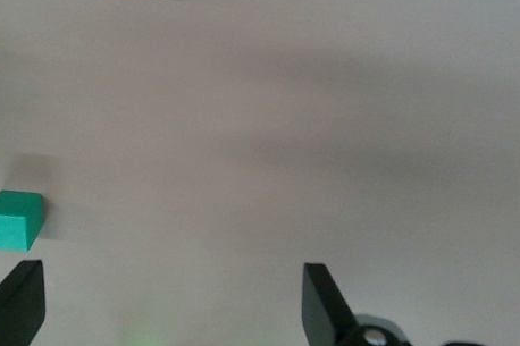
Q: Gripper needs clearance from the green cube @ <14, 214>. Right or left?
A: right
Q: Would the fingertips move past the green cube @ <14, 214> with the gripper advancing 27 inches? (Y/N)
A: Y
